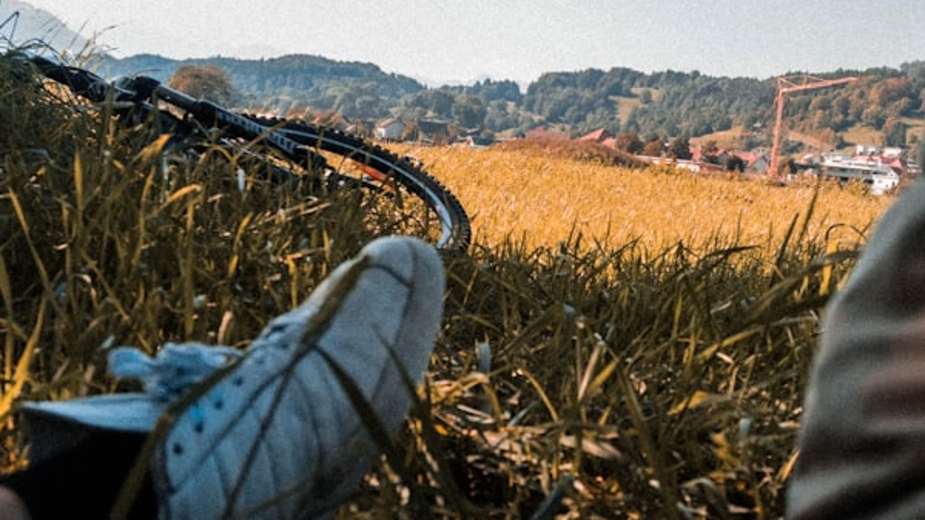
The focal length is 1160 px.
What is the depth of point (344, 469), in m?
1.260
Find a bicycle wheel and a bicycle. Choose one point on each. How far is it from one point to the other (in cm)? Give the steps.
Bicycle wheel: at (380, 182), depth ≈ 268.2 cm
Bicycle: at (232, 127), depth ≈ 246.2 cm
Difference across the image ≈ 33.7 cm
Depth difference = 268.2 − 246.2 = 22.0 cm
Distance = √(difference across the image² + depth difference²) = √(33.7² + 22.0²) = 40.2 cm
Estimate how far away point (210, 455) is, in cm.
120.8
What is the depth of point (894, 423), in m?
1.058
